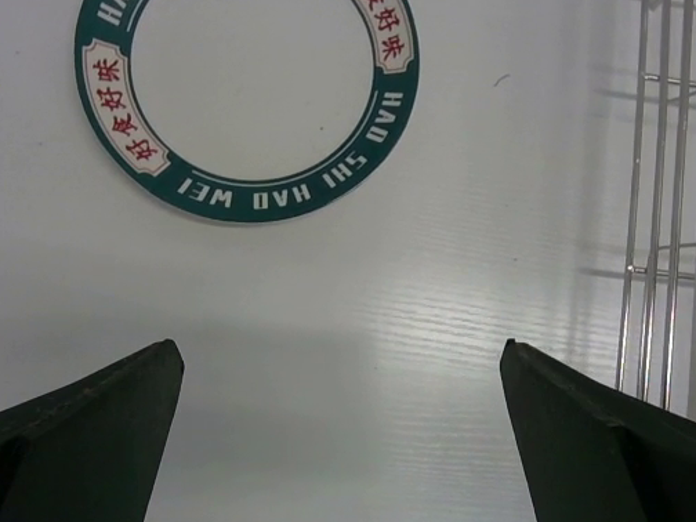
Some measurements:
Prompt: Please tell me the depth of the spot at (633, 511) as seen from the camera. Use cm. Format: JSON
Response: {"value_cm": 7.5}

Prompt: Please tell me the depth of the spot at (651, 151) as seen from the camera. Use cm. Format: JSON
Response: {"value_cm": 31.9}

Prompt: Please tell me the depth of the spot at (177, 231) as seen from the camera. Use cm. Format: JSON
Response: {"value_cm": 29.5}

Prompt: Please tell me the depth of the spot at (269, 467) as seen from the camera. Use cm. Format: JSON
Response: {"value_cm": 28.4}

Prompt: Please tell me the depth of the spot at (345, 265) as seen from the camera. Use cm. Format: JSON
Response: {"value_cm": 29.9}

